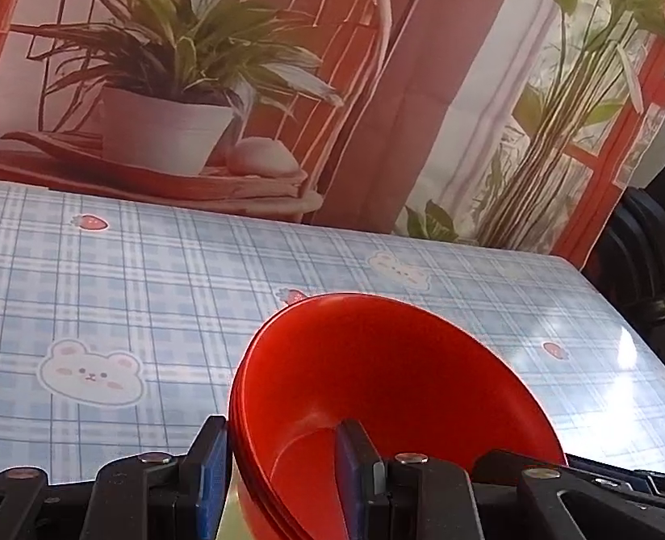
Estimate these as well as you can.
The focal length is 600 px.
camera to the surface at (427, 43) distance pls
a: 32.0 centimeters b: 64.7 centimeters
b
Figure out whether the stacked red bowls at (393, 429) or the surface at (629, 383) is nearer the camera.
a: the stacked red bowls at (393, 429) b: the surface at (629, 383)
a
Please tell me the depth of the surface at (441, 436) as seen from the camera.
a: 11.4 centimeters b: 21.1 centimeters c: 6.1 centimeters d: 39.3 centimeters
b
